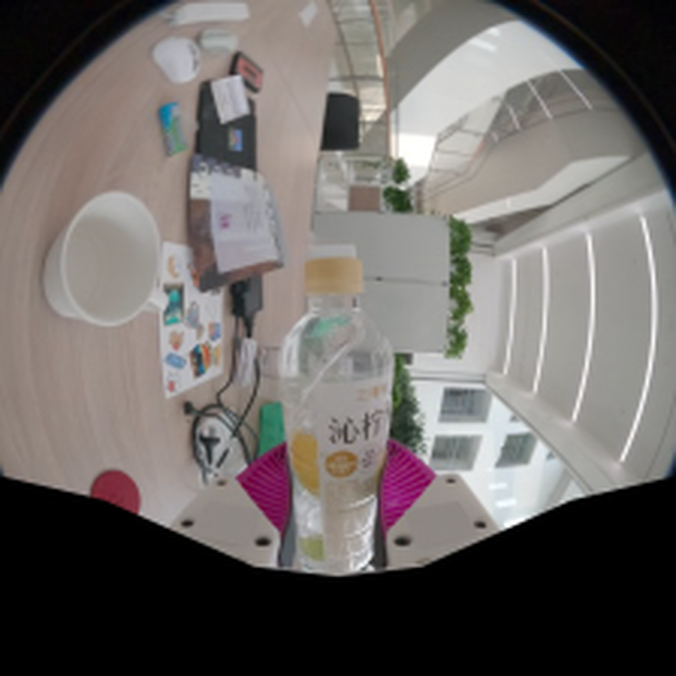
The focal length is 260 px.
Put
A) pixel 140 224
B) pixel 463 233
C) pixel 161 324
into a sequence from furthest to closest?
1. pixel 463 233
2. pixel 161 324
3. pixel 140 224

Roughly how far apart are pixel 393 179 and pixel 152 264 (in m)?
3.303

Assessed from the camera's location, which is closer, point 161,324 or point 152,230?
point 152,230

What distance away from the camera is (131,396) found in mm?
227

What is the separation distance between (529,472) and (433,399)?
3634 mm

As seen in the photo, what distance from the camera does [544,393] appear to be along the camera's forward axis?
4.875 metres

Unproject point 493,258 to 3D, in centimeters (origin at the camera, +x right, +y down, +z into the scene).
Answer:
(454.0, -230.4, 651.0)

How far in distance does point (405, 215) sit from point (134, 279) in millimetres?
3008

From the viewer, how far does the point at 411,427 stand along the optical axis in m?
4.475

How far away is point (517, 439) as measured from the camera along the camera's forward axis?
5.478 m

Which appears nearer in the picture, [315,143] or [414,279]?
[315,143]

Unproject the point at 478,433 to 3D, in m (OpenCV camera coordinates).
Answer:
(3.731, 2.561, 5.978)

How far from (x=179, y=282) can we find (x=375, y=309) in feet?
8.736

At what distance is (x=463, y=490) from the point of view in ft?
0.276

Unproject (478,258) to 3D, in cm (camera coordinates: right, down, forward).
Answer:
(405.2, -227.8, 662.8)

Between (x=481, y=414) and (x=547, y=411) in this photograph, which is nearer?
(x=547, y=411)

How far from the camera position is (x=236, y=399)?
0.488 m

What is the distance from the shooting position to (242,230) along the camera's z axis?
40.8 centimetres

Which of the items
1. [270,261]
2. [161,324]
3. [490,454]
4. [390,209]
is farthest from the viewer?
[490,454]

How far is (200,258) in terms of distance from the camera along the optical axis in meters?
0.324

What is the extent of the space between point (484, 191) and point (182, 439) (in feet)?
21.809

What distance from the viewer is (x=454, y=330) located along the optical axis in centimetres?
297.8

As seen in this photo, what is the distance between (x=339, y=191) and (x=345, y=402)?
3.707 meters
